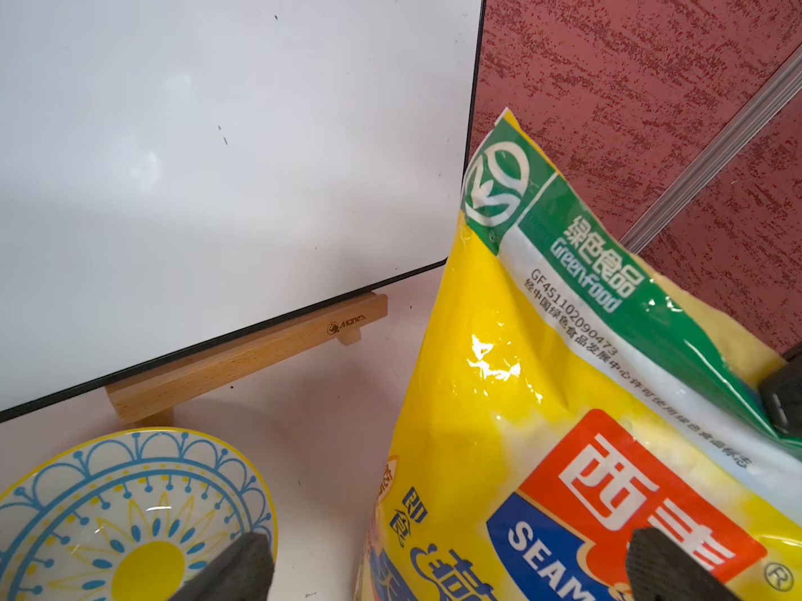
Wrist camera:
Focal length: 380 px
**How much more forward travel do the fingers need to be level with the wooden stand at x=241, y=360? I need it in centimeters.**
Around 15.1cm.

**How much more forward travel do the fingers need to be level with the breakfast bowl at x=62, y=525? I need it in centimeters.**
Around 6.6cm.

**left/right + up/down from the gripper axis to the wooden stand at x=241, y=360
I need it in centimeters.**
Left by 13.6cm, down by 3.9cm.

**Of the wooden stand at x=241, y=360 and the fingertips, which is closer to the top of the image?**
The wooden stand at x=241, y=360.

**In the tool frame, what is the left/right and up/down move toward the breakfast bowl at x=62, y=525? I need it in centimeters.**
Left by 19.5cm, down by 7.8cm.

